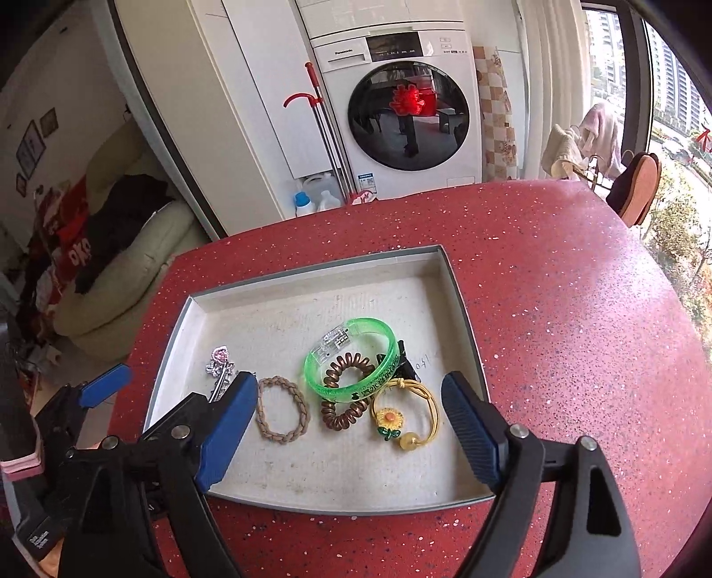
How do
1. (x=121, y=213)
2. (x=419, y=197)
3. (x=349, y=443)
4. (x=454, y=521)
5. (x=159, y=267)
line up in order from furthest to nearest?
(x=121, y=213), (x=159, y=267), (x=419, y=197), (x=349, y=443), (x=454, y=521)

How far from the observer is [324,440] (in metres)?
0.19

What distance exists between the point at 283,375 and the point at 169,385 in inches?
5.32

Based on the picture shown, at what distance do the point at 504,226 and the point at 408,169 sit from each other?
3.068 feet

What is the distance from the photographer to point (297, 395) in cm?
20.8

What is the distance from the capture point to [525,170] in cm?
93.5

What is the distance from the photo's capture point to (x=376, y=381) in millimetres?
175

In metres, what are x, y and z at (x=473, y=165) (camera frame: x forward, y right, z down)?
(1.029, 0.562, -0.626)

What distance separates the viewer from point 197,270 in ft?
1.30

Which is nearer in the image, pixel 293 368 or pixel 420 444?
pixel 420 444

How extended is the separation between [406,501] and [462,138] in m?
1.23

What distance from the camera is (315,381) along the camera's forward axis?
204mm

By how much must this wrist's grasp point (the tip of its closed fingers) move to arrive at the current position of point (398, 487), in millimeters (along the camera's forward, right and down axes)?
(25, 33, 89)

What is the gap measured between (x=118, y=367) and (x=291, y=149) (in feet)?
3.74

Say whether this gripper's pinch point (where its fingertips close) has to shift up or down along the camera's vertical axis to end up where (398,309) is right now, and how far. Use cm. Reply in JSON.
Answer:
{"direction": "up", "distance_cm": 3.2}

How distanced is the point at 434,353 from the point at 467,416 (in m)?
0.13

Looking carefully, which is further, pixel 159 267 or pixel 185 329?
pixel 159 267

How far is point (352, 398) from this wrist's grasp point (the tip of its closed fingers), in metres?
0.06

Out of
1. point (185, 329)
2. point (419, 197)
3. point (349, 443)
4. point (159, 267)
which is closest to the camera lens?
point (349, 443)

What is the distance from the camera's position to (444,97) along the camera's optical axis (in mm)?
804

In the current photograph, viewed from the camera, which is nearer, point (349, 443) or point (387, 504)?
point (387, 504)

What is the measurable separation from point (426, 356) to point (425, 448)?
0.243 ft

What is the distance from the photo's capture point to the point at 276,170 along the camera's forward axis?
0.95m

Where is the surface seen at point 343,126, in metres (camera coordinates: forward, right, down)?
(0.927, -0.021, -0.707)

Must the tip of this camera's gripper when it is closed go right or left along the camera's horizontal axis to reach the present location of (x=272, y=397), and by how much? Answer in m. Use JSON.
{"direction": "left", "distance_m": 0.066}

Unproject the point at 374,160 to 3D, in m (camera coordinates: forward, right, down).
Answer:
(1.051, 0.108, -0.612)

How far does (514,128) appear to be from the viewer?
91.5cm
